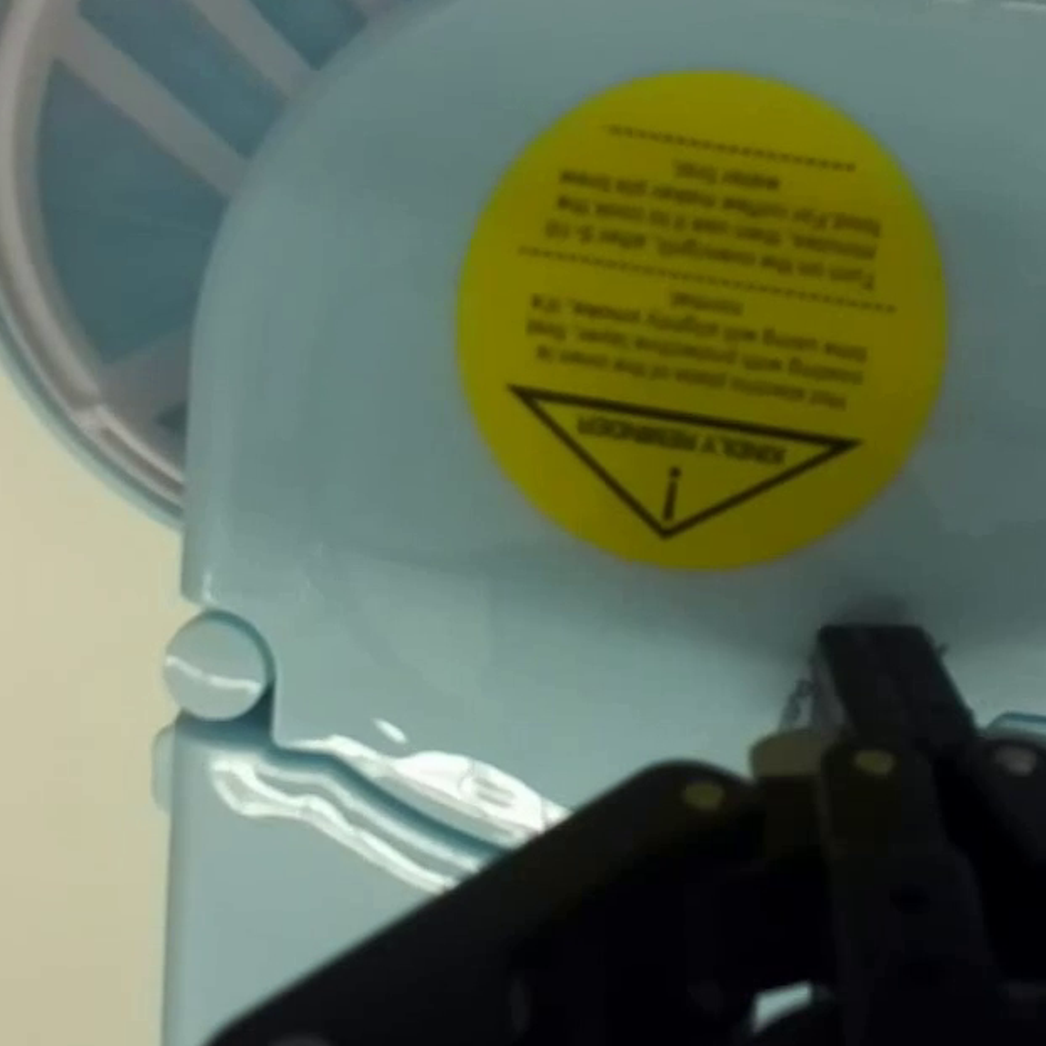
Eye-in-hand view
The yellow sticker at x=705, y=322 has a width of 6.5 centimetres.
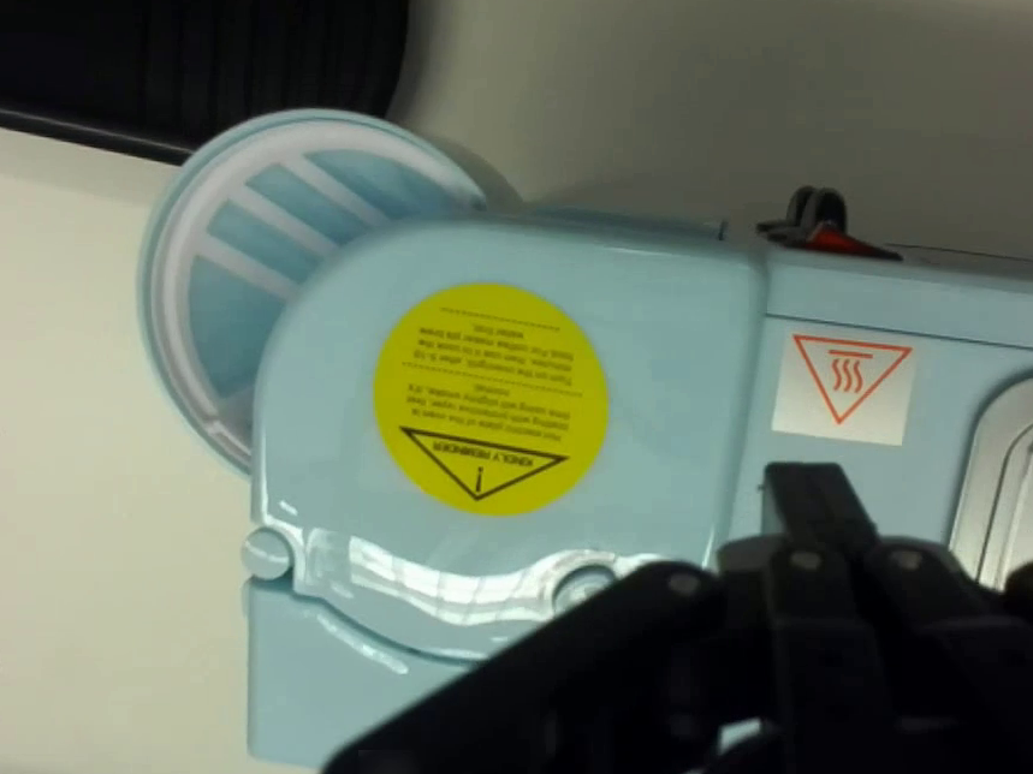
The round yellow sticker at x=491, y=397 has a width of 6.5 centimetres.
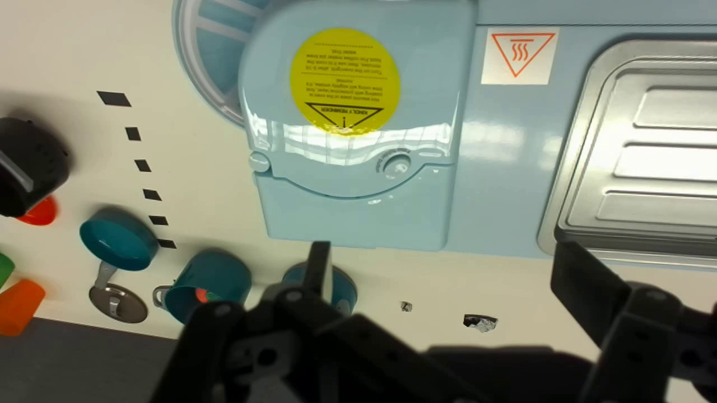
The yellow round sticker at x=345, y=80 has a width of 6.5 centimetres.
